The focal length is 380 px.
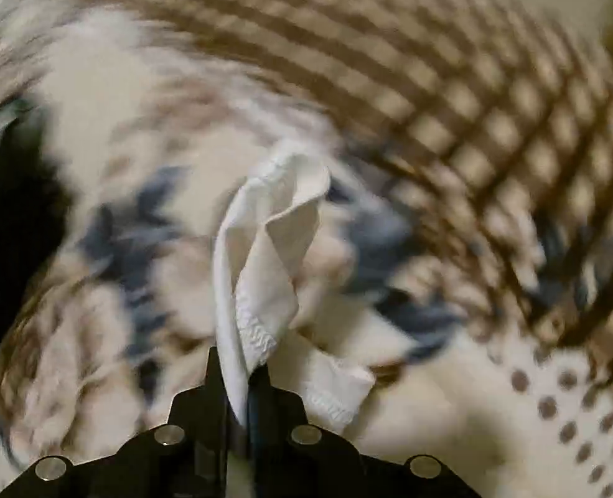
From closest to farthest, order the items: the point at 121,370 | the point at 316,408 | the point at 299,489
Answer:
the point at 299,489, the point at 316,408, the point at 121,370

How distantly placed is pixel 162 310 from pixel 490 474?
17.1 centimetres

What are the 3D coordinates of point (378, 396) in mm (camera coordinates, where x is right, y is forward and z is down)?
(30, 143, 58)

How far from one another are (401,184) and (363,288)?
5.1 cm

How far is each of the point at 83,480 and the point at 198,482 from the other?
2.4 cm

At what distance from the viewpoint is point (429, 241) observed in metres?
0.158

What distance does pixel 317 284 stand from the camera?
16.4 centimetres

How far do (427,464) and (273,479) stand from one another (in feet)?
0.108

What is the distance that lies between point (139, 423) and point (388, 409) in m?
0.124

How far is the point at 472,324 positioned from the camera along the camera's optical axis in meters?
0.142

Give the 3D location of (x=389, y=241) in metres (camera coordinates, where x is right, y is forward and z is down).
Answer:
(0.036, 0.162, -0.003)

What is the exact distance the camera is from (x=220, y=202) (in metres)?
0.189

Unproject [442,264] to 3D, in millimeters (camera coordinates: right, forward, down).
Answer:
(58, 153, 6)

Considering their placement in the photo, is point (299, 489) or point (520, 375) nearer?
point (299, 489)

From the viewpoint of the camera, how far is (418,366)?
0.466ft

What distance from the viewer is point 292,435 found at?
0.242ft

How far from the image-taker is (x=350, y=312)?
0.157 meters

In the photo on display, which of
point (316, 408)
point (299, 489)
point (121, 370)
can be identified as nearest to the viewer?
point (299, 489)

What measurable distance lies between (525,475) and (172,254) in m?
0.198

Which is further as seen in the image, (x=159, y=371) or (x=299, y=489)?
(x=159, y=371)

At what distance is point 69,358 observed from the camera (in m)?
0.192

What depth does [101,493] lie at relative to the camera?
53 millimetres

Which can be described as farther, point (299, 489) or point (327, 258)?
point (327, 258)
